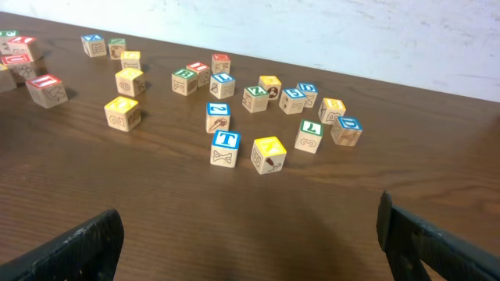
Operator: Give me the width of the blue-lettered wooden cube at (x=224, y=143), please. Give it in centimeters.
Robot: Looks like 2.9 cm.
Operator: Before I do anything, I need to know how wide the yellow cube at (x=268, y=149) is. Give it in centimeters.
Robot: The yellow cube at (x=268, y=149): about 4.2 cm.
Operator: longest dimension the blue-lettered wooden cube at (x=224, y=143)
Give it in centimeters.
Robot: 4.1 cm end to end.
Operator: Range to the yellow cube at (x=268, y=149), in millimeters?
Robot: I'd estimate 286 mm.
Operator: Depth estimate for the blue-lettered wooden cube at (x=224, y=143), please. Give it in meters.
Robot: Approximately 0.283 m.
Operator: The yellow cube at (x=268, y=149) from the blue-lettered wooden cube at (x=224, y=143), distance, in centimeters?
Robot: I get 5.0 cm.
